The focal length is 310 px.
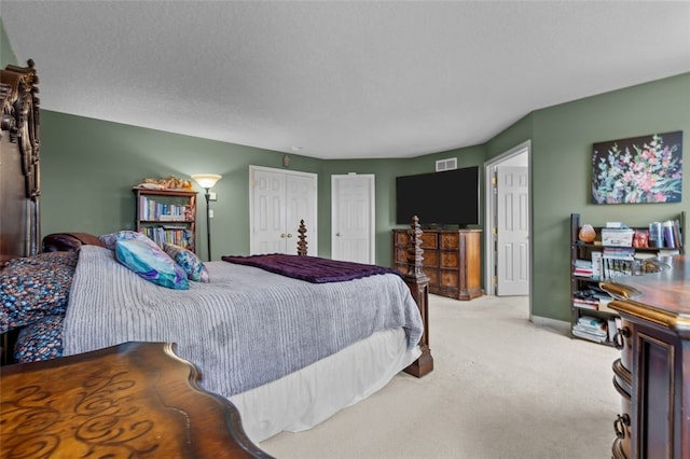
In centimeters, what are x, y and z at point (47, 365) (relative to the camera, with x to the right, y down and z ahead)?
(-64, 30, 67)

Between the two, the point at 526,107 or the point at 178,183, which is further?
the point at 178,183

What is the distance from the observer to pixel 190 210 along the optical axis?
4.18 metres

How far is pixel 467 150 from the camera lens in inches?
210

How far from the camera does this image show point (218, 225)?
4.79m

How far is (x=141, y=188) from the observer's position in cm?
383

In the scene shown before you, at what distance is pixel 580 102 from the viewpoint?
3.22 m

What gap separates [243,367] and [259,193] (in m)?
4.14

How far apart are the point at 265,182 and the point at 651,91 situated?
491 centimetres

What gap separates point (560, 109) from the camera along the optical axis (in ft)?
11.0

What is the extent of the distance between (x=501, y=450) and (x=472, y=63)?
2640 mm

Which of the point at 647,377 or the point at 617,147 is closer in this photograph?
the point at 647,377

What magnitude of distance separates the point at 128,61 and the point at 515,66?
122 inches

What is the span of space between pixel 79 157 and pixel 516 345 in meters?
5.21

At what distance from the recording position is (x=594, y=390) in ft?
7.04

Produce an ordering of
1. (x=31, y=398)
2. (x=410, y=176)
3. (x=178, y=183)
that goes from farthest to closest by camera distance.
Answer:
(x=410, y=176)
(x=178, y=183)
(x=31, y=398)

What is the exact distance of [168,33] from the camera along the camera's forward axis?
2.08 metres

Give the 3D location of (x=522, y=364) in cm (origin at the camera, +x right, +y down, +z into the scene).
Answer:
(146, 112, 255)

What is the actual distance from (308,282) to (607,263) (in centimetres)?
290

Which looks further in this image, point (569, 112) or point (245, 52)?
point (569, 112)

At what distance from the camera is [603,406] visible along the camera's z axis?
6.40ft

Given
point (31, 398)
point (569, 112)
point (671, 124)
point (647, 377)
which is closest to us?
point (31, 398)

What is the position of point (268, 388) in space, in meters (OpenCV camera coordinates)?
(-0.39, 0.81, 1.58)
